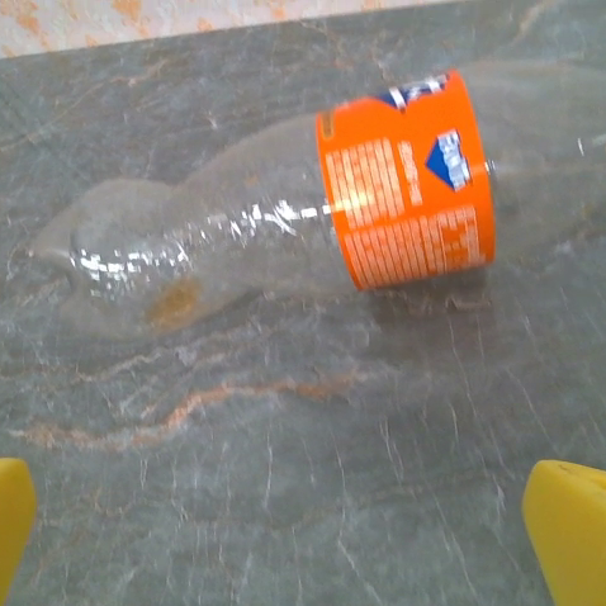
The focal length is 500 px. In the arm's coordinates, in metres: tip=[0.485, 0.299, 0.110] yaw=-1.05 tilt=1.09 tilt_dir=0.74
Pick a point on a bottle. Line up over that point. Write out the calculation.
Bottle: pixel (454, 169)
Spot straight below the gripper: (380, 546)
Error right in the picture ≈ 0.047 m
Error up in the picture ≈ 0.093 m
Picture right, in the arm's axes = (cos(yaw), sin(yaw)) = (cos(-1.05), sin(-1.05)) = (0.498, -0.867)
Picture up, in the arm's axes = (-sin(yaw), cos(yaw)) = (0.867, 0.498)
Move = error right · picture right + error up · picture up = 0.047 · (0.498, -0.867) + 0.093 · (0.867, 0.498) = (0.104, 0.006) m
Target = tip + move = (0.485, 0.299) + (0.104, 0.006) = (0.589, 0.305) m
Distance to move = √(0.104² + 0.006²) = 0.104 m
Lined up already (within 0.02 m)? 0.104 ≥ 0.02, so no
